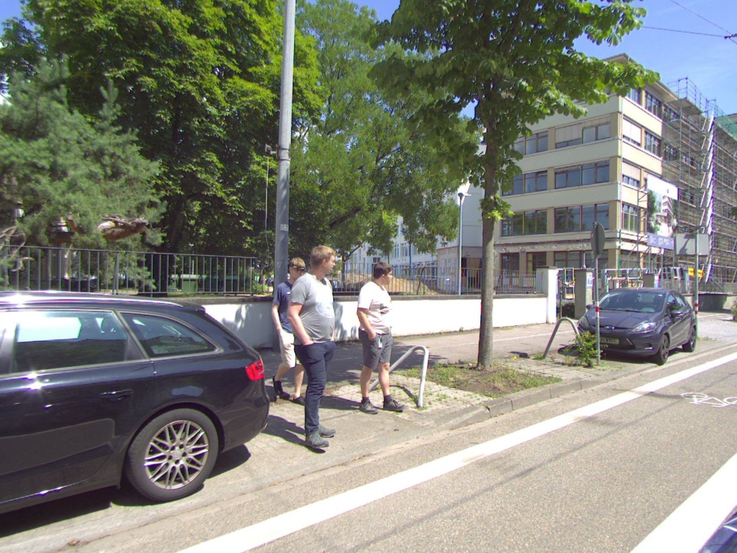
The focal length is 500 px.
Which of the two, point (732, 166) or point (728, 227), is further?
point (728, 227)

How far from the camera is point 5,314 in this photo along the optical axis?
2.93m

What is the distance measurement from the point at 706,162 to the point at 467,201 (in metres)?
26.1

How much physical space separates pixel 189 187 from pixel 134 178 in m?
8.09

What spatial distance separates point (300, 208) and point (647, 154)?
42616 millimetres

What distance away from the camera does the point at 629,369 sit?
9.17 meters

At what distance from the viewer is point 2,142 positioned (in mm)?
10184

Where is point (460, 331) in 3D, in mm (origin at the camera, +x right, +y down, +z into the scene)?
(2456, 1437, 13538)

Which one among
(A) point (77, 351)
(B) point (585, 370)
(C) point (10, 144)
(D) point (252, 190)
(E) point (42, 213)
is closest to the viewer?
(A) point (77, 351)

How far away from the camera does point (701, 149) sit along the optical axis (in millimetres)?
57978

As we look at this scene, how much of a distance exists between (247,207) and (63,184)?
367 inches

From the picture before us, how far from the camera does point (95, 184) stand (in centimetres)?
1199

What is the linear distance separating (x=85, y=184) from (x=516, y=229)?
53095mm

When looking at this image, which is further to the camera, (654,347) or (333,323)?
(654,347)

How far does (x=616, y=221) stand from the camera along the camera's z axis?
45.6 metres

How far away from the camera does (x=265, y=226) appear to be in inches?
742

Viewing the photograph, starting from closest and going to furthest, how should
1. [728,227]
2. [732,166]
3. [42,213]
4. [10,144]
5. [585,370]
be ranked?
[585,370]
[42,213]
[10,144]
[732,166]
[728,227]

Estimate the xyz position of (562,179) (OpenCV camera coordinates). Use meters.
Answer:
(19.42, -9.35, 51.12)

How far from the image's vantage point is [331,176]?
17.4 metres

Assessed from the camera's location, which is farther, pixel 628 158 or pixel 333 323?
pixel 628 158

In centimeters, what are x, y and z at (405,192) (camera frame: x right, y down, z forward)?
(188, -416, 2560)

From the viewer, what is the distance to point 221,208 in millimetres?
19582

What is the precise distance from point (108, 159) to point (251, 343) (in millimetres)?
10762
